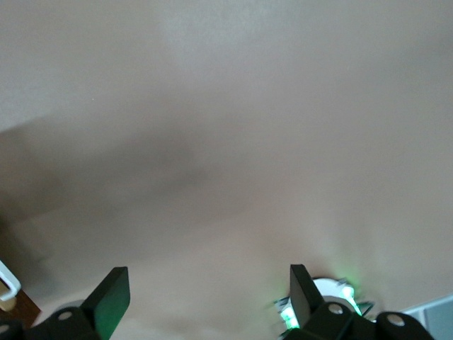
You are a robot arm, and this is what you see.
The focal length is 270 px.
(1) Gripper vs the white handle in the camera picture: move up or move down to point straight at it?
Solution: down
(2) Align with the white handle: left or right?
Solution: left
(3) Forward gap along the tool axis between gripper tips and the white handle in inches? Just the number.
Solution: 9.9
